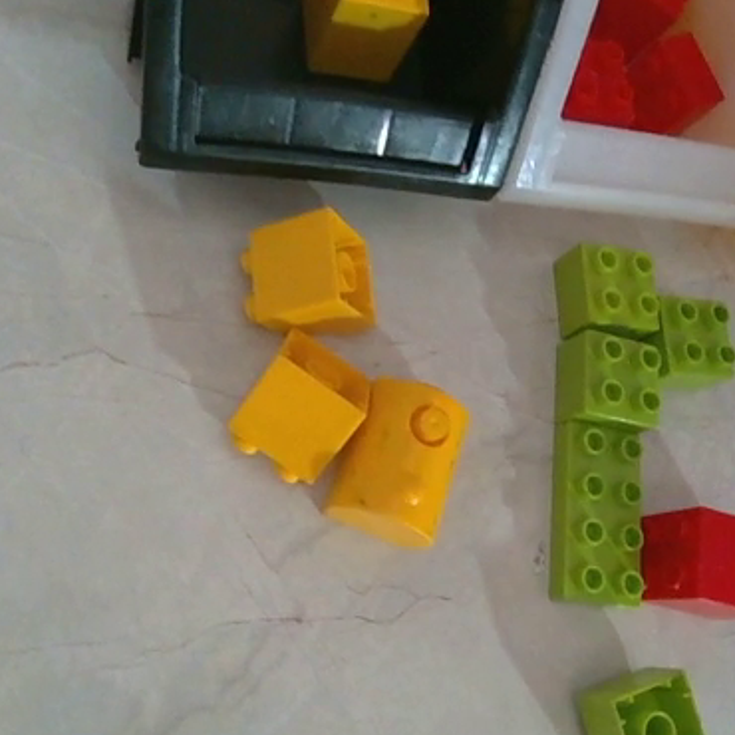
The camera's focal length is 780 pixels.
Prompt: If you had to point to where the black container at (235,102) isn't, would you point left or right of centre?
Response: Right.

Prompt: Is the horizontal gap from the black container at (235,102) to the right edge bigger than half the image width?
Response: Yes.

